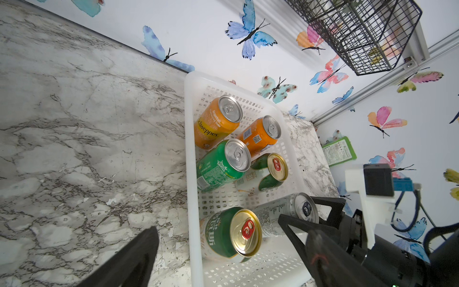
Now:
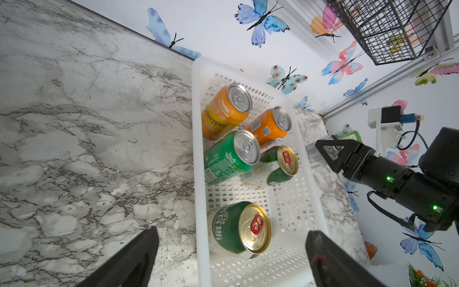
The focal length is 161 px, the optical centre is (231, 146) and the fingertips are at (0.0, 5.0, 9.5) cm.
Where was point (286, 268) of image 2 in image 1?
[279, 271]
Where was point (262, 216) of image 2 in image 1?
[253, 220]
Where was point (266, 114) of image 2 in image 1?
[257, 123]
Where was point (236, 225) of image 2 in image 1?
[227, 229]
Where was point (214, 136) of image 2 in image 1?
[207, 145]
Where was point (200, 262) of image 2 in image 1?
[193, 266]
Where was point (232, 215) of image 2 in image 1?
[224, 220]
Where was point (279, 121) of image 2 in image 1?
[268, 129]
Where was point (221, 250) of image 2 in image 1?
[214, 255]
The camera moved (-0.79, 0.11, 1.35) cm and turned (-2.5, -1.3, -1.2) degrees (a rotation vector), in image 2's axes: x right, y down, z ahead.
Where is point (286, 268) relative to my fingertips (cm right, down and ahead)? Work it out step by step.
In image 1: (279, 271)
Lens distortion: small
With the camera's turn undone = (279, 271) rotated by (2.5, 1.3, 1.2) degrees = (279, 262)
Disparity in x = 279 - 286 = -7 px, too small to triangulate
Depth by eye: about 25.4 cm
Right of the camera: about 8.7 cm
Down from the camera: about 18.0 cm
Offset = (right, down, depth) - fingertips = (8.7, 18.0, 25.4) - (0.0, 5.0, 9.5) = (8.7, 13.0, 15.9) cm
Between the fingers? no
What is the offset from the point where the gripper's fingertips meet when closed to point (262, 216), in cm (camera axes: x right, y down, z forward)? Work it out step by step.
In image 1: (253, 220)
Lens distortion: small
With the camera's turn undone = (253, 220) rotated by (2.5, 1.3, 1.2) degrees = (255, 212)
Disparity in x = 255 - 262 = -7 px, too small to triangulate
Depth by eye: about 20.4 cm
Right of the camera: about 3.9 cm
Down from the camera: about 8.3 cm
Offset = (right, down, depth) - fingertips = (3.9, 8.3, 20.4) - (0.0, 5.0, 9.5) = (3.9, 3.3, 10.9) cm
Between the fingers? no
